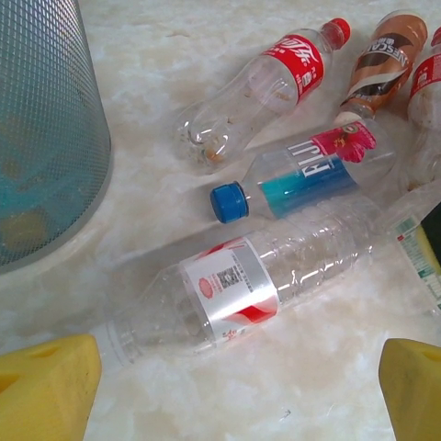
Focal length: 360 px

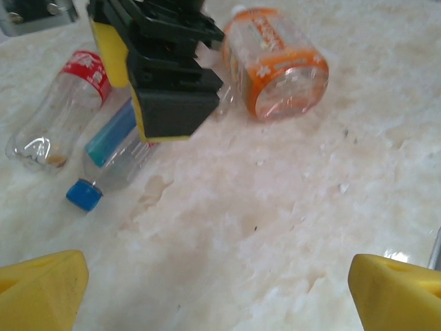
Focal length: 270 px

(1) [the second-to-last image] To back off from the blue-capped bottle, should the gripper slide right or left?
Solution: left
